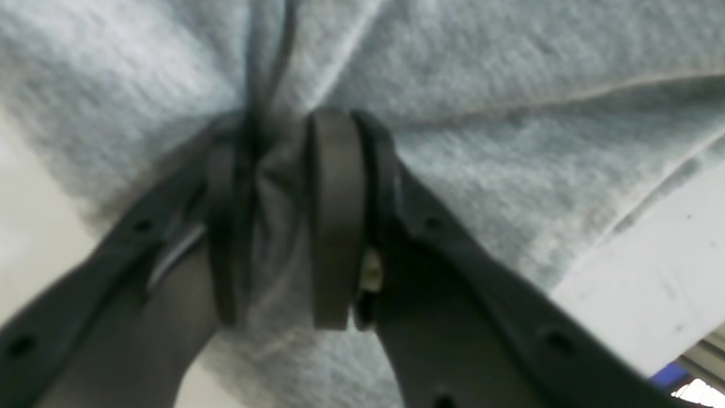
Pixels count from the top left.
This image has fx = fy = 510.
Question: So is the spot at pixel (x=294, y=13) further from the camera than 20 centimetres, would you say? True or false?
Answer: false

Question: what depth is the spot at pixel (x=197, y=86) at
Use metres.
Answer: 0.101 metres

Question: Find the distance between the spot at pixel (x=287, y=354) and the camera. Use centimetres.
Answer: 11.8 centimetres

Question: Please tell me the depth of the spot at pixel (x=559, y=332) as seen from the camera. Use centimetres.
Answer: 6.8 centimetres

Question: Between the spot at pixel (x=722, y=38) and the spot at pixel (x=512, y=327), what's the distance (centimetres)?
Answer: 10.0 centimetres

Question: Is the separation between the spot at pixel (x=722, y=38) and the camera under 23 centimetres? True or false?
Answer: true

